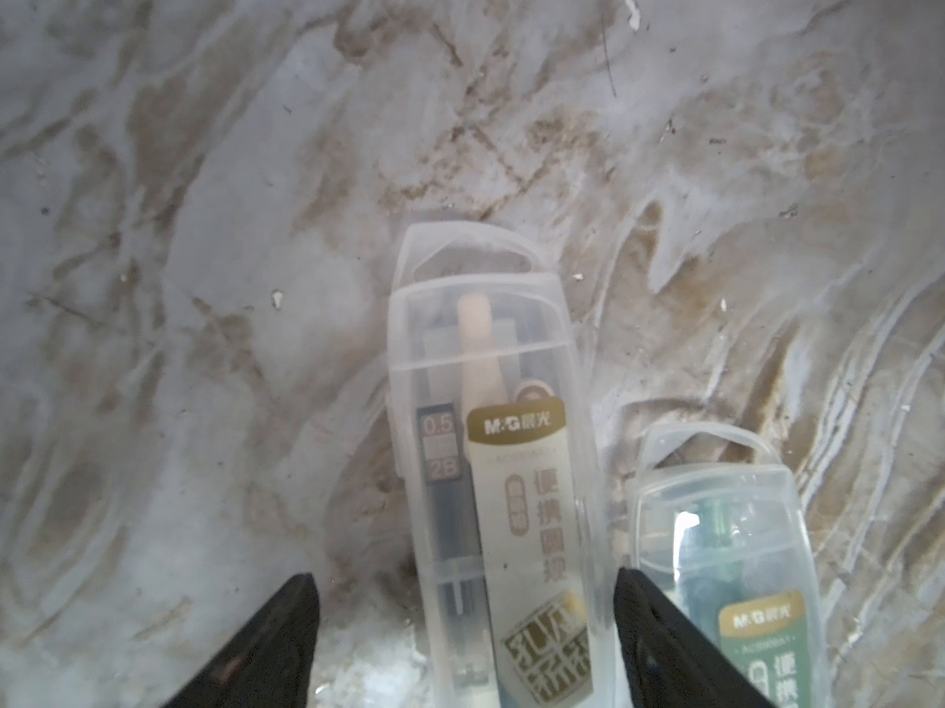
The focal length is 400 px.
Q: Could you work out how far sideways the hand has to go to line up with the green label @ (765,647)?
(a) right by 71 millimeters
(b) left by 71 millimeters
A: a
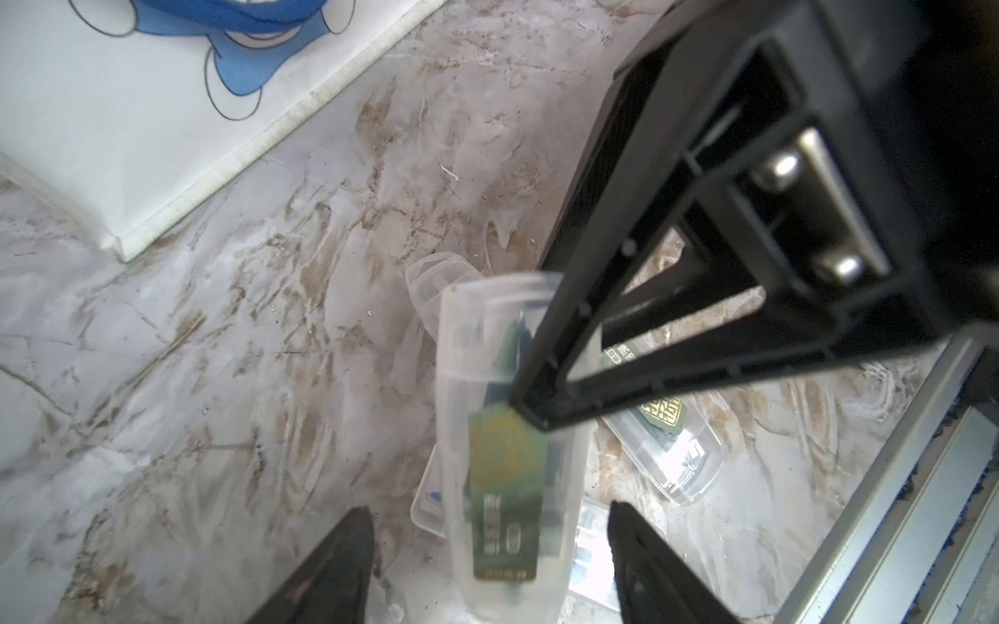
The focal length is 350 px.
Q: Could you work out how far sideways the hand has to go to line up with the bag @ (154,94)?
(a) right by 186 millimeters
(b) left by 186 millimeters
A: b
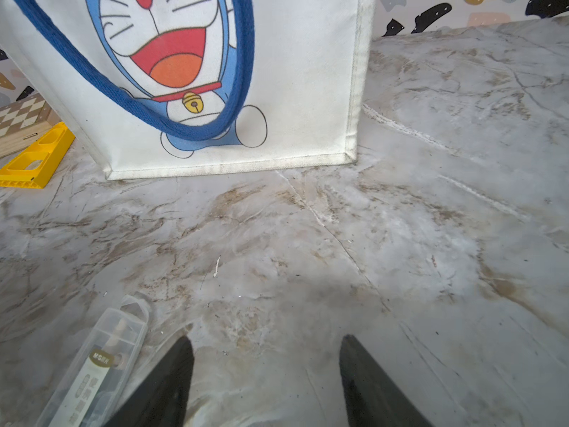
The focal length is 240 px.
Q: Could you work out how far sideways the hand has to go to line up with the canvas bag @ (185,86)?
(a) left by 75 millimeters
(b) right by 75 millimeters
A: a
